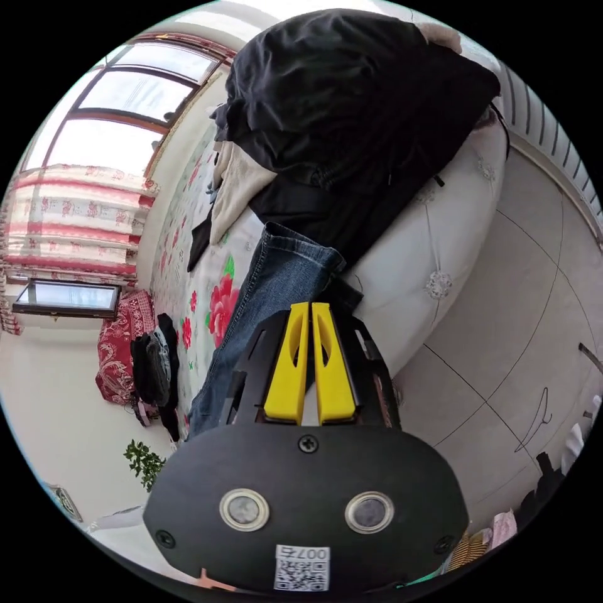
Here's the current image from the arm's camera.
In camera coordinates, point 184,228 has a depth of 1292 millimetres.
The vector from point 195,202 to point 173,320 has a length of 1019 millimetres.
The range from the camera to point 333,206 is 361 millimetres.
